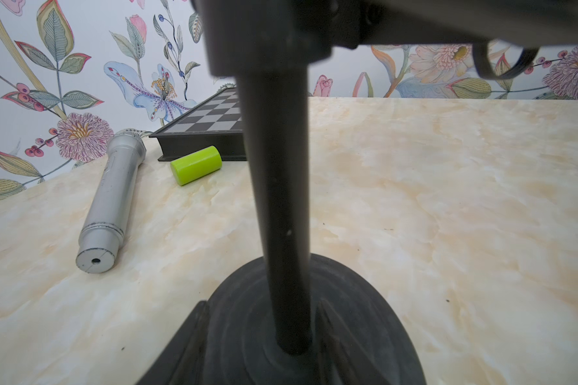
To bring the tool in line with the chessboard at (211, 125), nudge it left.
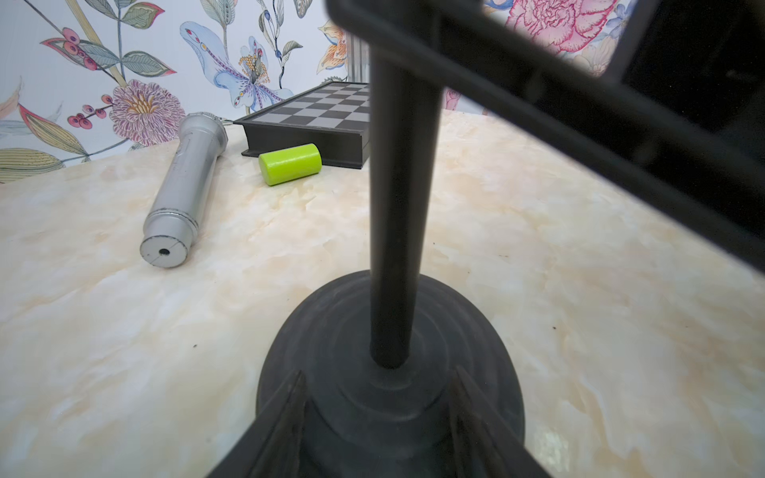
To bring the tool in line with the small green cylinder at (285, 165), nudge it left.
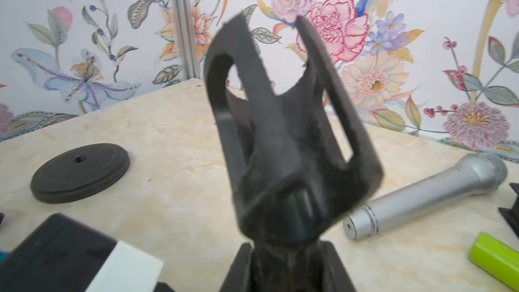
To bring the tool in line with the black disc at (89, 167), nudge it left.
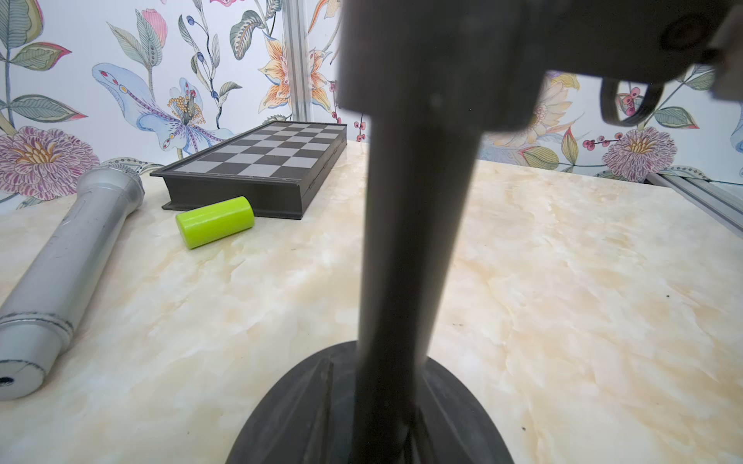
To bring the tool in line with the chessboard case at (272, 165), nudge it left.
